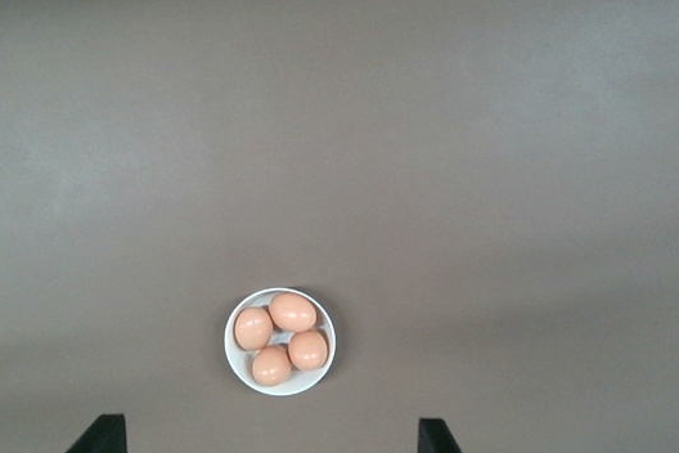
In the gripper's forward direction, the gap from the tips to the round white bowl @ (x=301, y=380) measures 14 in.
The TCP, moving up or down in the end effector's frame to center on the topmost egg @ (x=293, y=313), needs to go 2 in down.
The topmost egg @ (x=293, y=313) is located 14 in from the end effector's fingertips.
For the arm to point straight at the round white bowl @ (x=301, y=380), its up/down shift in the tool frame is 5 in down.
